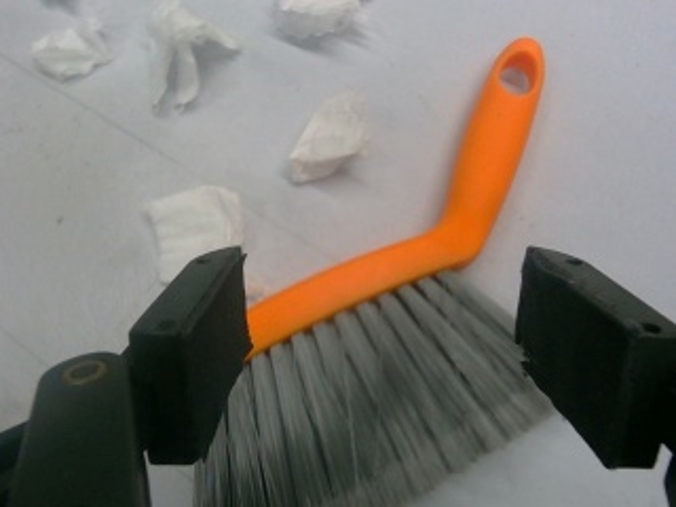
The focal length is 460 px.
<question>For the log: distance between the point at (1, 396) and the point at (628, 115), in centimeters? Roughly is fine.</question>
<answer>around 28 cm</answer>
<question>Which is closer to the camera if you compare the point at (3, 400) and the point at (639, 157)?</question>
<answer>the point at (3, 400)</answer>
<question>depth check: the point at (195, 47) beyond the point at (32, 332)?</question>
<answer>yes</answer>
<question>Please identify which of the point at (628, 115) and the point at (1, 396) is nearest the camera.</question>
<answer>the point at (1, 396)</answer>
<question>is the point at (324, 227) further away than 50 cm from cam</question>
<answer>no</answer>
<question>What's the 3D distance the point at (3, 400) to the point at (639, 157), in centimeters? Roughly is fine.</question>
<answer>around 27 cm</answer>
